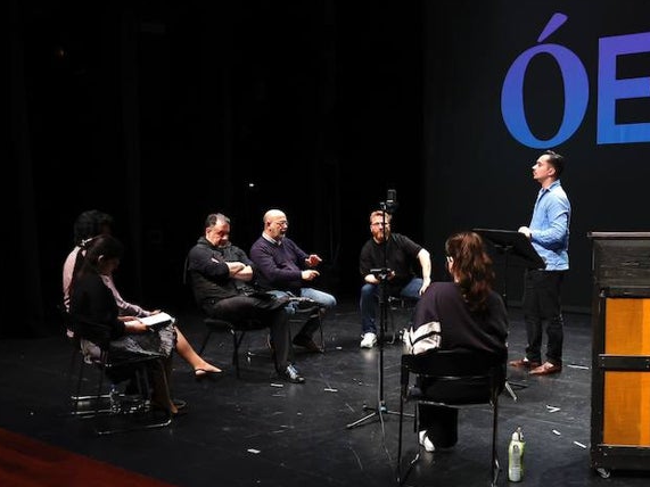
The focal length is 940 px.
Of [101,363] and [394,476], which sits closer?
[394,476]

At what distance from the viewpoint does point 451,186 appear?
36.0 feet

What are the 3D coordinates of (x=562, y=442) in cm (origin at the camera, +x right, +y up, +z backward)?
(128, -107, -494)

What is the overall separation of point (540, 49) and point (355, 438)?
20.4 feet

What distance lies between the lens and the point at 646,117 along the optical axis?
9216mm

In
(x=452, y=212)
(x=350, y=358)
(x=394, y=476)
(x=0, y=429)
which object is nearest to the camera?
(x=394, y=476)

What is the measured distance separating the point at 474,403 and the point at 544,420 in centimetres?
121

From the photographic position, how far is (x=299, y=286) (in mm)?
7321

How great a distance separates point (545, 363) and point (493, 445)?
2.92 meters

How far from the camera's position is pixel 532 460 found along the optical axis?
15.2ft

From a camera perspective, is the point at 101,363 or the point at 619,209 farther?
the point at 619,209

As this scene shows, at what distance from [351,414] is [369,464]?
1024mm

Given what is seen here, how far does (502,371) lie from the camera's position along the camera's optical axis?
14.6 ft

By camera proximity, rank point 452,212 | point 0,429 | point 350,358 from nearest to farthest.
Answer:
point 0,429 → point 350,358 → point 452,212

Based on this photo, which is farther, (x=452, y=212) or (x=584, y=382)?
(x=452, y=212)

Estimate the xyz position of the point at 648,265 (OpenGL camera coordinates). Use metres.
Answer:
(1.47, -0.10, -4.19)

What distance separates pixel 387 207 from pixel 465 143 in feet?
14.2

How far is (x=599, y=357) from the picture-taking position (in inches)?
168

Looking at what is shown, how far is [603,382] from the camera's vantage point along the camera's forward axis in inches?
168

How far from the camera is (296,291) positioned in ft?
24.5

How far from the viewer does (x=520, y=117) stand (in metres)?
10.2

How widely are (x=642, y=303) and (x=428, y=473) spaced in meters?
1.31

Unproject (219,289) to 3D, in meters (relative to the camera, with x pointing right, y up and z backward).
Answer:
(-0.77, -0.35, -7.07)
